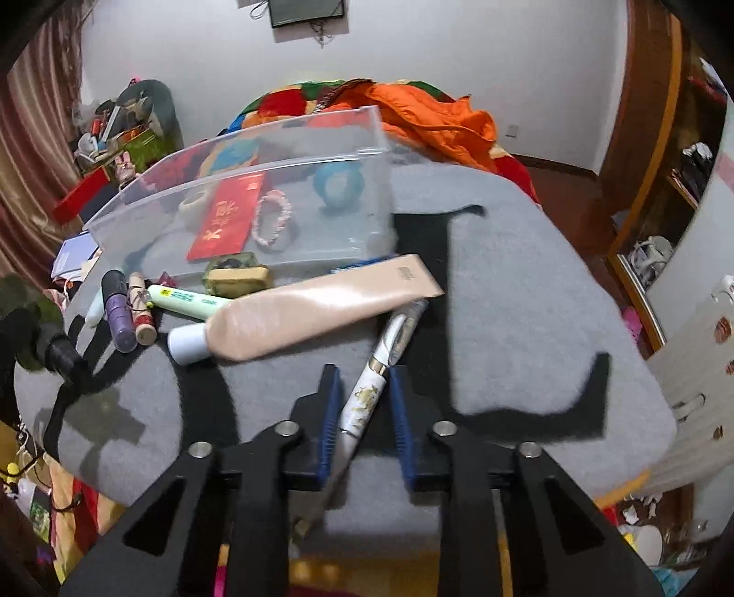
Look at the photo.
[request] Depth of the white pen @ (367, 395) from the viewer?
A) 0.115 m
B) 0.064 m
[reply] A) 0.115 m
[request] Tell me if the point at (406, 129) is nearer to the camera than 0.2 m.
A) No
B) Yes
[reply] A) No
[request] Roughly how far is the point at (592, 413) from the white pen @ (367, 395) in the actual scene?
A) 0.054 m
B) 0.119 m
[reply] B) 0.119 m
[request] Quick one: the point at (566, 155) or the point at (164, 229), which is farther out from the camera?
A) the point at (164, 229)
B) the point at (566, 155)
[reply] B) the point at (566, 155)
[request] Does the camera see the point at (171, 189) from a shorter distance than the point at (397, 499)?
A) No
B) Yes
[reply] A) No
